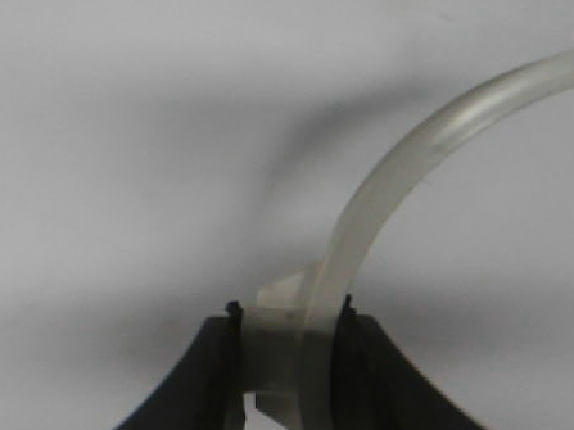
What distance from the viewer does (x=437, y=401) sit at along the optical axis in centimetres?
9.0

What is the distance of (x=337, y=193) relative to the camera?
21.2cm

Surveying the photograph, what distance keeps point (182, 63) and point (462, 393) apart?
0.486 feet

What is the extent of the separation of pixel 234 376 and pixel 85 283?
10.7 cm

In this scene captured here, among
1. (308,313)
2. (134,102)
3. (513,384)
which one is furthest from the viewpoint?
(513,384)

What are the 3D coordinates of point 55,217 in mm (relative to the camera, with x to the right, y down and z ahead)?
(-74, 1, 202)

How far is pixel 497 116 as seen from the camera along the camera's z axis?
11.9 cm

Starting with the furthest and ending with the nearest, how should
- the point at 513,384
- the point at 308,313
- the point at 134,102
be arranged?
the point at 513,384 > the point at 134,102 > the point at 308,313

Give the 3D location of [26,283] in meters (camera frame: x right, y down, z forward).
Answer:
(-0.084, 0.022, 0.203)

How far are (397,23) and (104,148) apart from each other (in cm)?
10.4

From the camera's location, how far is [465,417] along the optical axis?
0.085m

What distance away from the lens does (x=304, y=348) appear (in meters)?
0.123

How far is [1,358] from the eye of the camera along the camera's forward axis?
204 millimetres

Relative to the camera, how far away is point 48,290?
204 mm

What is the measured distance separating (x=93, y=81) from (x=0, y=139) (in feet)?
0.111

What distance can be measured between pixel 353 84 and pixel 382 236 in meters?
0.052

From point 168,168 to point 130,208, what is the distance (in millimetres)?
18

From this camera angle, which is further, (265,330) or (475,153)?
(475,153)

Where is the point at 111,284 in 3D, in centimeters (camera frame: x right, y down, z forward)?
(-5.8, 2.3, 20.6)

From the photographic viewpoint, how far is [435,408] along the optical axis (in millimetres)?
87

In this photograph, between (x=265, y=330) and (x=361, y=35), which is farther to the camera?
(x=361, y=35)

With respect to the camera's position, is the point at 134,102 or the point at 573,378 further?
the point at 573,378

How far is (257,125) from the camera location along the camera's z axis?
0.679 ft
